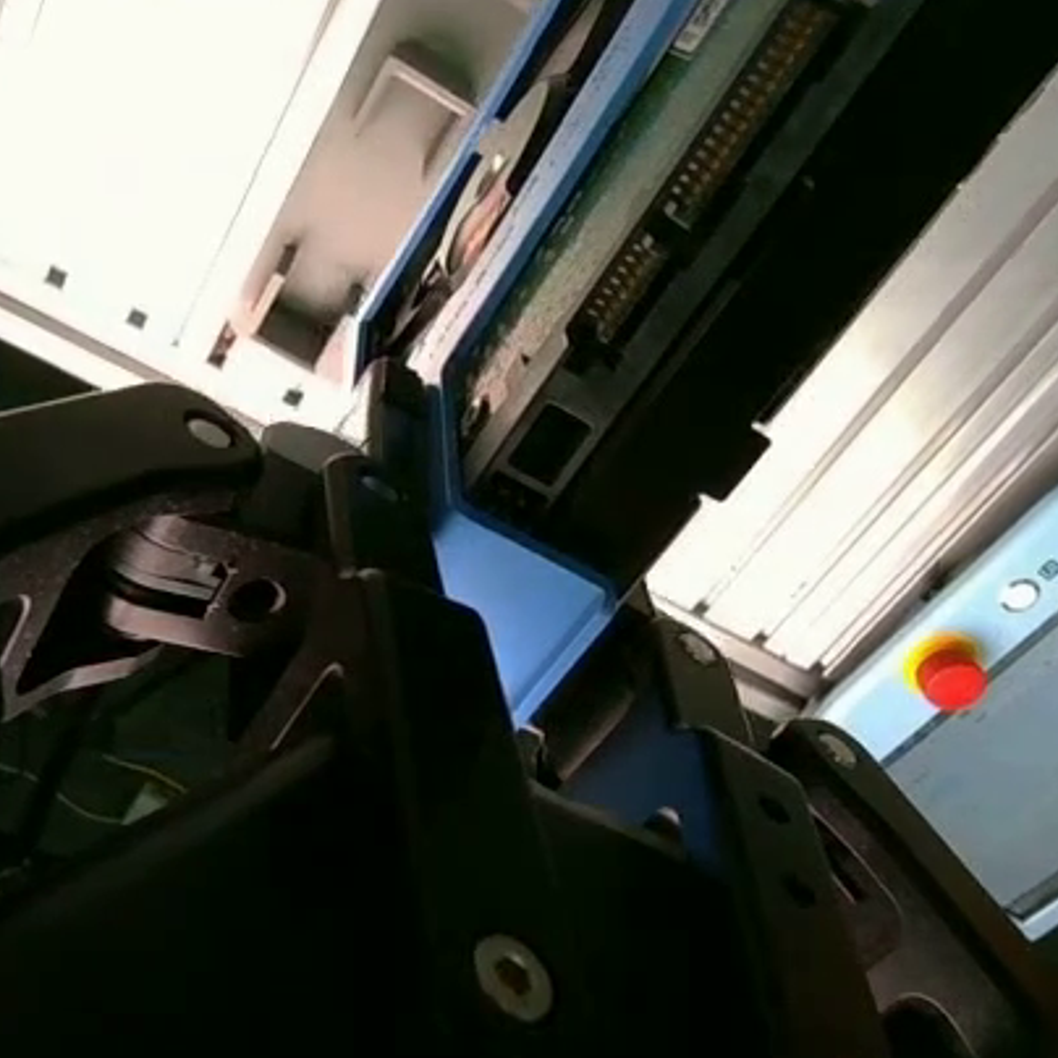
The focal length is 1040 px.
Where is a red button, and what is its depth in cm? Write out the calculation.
Position in the image: (951, 676)
Edges: (929, 655), (975, 701)
Span in the image = √((975 - 929)² + (701 - 655)²) = 65 px
Real span ≈ 3.1 cm
Depth = focal length · real span / span in the image = 1040 · 3.1 / 65 = 49.6 cm
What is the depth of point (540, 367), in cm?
12.6
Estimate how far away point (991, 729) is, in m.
0.537
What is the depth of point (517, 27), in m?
0.404
